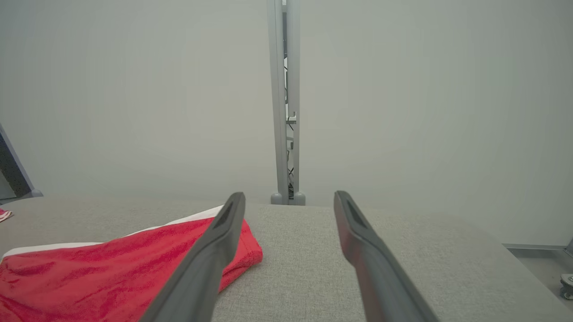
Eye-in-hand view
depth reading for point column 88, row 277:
229 millimetres
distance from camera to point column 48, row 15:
551 millimetres
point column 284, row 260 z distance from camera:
288 millimetres
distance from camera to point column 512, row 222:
664 millimetres
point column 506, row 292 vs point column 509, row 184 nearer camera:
Point column 506, row 292
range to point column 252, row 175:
708 millimetres
